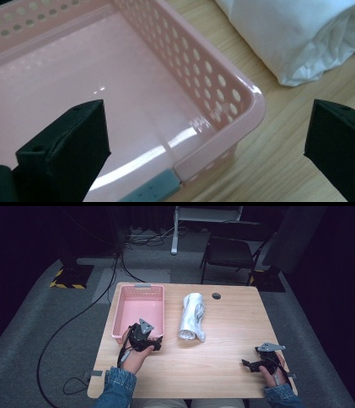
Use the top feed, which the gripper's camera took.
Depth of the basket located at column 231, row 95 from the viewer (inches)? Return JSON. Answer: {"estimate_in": 6.3}
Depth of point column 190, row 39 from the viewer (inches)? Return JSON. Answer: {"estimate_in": 6.9}
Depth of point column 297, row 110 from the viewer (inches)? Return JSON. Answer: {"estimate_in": 8.6}
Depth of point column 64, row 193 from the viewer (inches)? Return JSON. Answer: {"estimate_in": 2.7}
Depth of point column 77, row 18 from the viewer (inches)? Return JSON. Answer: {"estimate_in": 12.9}
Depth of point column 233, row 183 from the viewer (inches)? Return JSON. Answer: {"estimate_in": 7.5}
